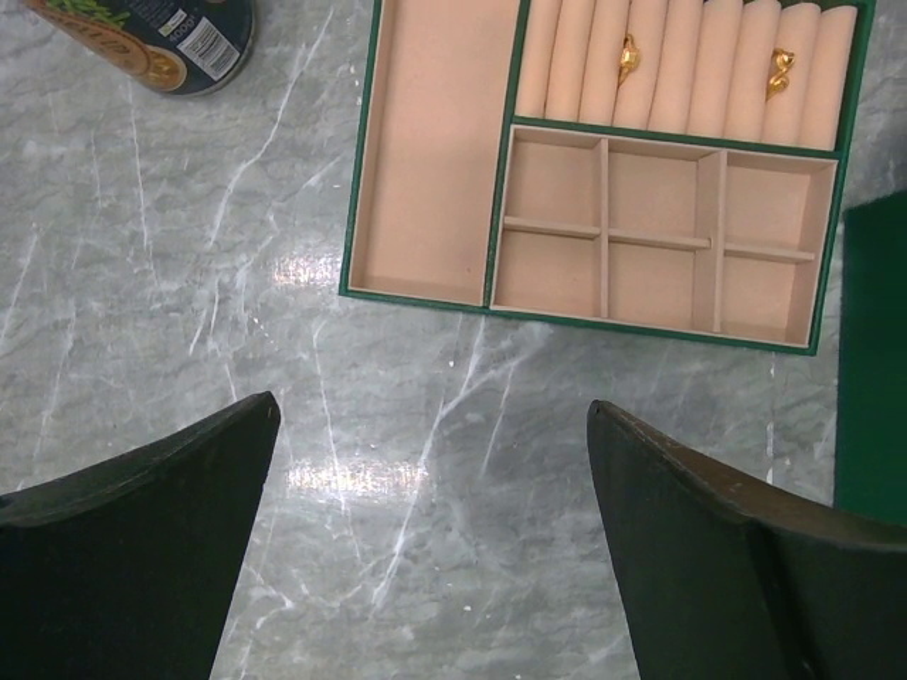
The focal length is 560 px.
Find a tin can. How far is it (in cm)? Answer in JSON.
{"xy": [180, 46], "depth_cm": 23.3}
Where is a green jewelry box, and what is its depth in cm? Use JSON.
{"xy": [590, 225], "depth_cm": 25.3}
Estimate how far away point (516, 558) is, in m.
0.280
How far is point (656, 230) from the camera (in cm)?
26.1
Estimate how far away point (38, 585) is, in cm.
6.5
